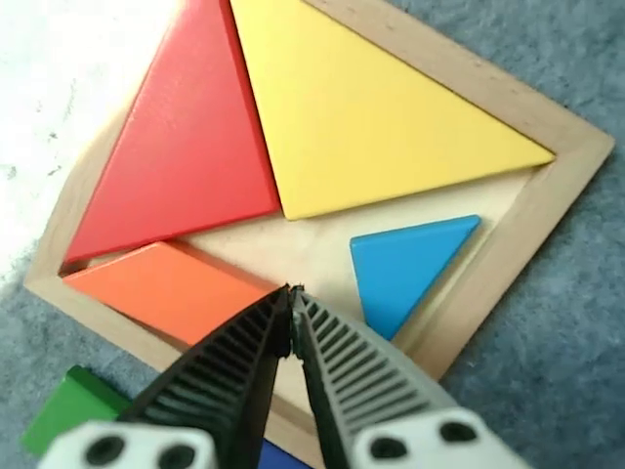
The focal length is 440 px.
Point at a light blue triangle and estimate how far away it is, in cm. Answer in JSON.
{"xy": [397, 263], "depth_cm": 11.8}
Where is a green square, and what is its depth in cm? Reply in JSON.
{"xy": [83, 398], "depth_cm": 14.1}
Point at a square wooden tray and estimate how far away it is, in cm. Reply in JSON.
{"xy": [520, 204], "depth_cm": 11.1}
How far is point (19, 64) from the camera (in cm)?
13.3
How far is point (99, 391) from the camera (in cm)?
14.3
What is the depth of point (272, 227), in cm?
12.7
